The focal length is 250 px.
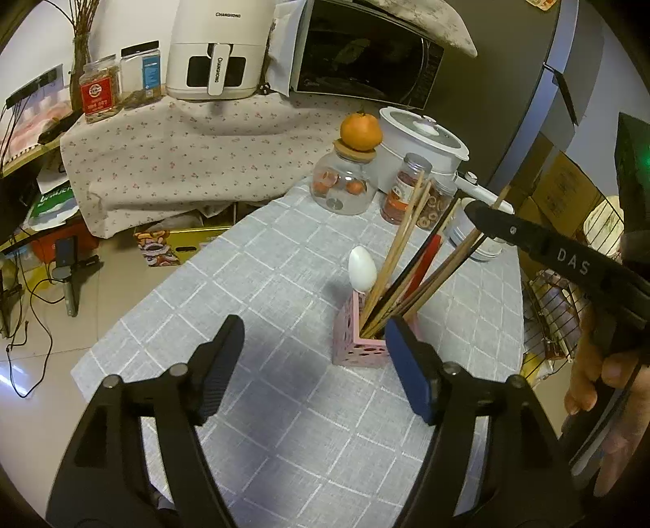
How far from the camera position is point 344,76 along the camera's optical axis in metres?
0.477

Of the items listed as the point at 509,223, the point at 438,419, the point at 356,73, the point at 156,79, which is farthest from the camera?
the point at 356,73

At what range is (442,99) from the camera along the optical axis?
2.333 ft

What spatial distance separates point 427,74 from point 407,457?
874 mm

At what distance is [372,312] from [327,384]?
0.107m

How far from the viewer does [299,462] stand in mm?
212

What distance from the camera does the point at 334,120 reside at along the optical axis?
24.10 inches

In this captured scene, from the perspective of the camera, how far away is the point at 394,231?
1.612 feet

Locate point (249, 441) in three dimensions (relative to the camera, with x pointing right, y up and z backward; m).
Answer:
(-0.073, -0.209, -0.218)

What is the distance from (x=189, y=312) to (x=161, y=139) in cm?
40.4

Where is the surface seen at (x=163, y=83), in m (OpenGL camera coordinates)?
(-0.353, 0.406, -0.399)

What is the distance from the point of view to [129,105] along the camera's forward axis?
1.192ft

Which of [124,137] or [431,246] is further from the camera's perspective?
[124,137]

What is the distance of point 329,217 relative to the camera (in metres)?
0.481

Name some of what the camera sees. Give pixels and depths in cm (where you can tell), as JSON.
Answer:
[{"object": "red-handled utensil", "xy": [425, 263], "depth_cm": 25.1}, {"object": "white spoon", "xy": [362, 263], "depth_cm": 24.4}, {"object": "orange", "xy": [360, 131], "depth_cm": 39.0}, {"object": "grey checked tablecloth", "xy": [264, 292], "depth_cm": 34.8}, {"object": "pink perforated utensil holder", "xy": [360, 345], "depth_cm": 24.6}, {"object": "glass jar", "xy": [343, 186]}]

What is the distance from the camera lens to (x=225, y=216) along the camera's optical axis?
0.680 m

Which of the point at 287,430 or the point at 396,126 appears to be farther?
the point at 396,126

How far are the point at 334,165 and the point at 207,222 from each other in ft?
1.387
